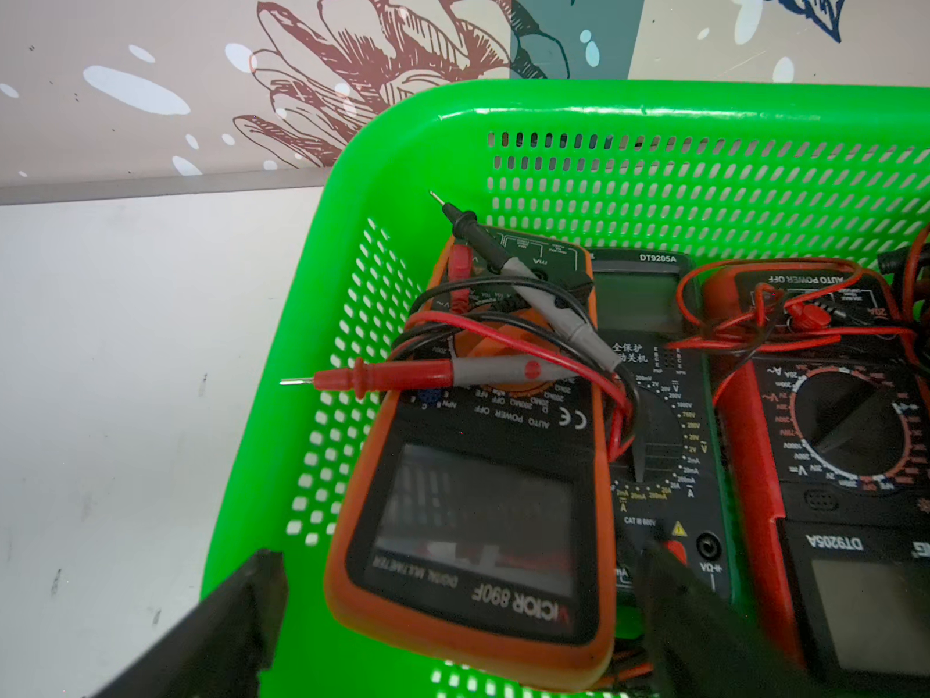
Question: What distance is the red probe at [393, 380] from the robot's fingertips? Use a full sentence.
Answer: The Euclidean distance from the gripper fingertips to the red probe at [393, 380] is 5.5 cm.

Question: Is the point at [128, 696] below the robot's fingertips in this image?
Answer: Yes.

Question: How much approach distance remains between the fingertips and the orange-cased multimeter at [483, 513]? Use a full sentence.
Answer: The forward distance from the fingertips along the gripper's pointing direction to the orange-cased multimeter at [483, 513] is 2.3 cm.

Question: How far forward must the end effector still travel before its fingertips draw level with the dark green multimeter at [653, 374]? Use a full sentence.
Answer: In the gripper's forward direction, the gap from the tips to the dark green multimeter at [653, 374] measures 10.5 cm.

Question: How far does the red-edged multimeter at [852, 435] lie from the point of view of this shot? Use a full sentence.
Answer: The range from the camera to the red-edged multimeter at [852, 435] is 17.0 cm.

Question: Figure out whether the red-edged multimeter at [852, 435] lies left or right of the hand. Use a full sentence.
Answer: Horizontally, the red-edged multimeter at [852, 435] is offset from the gripper to the right.

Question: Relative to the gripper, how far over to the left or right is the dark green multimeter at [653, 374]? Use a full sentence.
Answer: The off-center distance of the dark green multimeter at [653, 374] from the gripper centerline is 9.6 cm to the right.

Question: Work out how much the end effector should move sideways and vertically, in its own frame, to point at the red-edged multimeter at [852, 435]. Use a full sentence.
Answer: The in-plane displacement from the gripper axis to the red-edged multimeter at [852, 435] amounts to 17.0 cm to the right and 2.3 cm down.

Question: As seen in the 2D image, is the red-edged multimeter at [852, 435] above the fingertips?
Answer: Yes.

